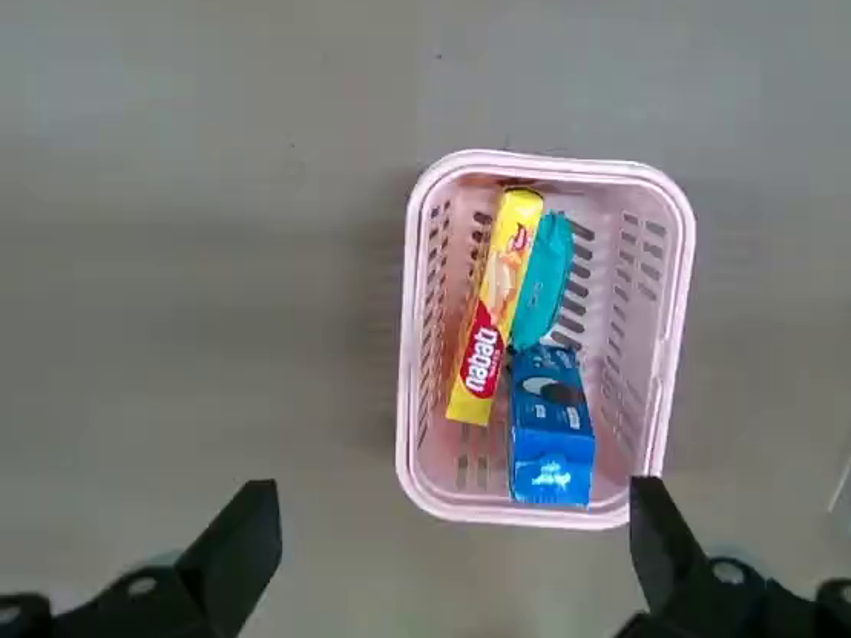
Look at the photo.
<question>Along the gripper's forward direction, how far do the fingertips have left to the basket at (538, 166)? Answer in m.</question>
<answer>0.256</answer>
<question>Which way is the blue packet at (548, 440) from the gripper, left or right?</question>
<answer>right</answer>
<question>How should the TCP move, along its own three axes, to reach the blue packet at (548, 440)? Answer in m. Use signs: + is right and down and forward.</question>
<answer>0.046, 0.092, 0.248</answer>
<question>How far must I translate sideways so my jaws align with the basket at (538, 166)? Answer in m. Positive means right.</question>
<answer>0.038</answer>
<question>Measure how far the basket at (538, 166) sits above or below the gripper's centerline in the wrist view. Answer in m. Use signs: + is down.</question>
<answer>-0.097</answer>
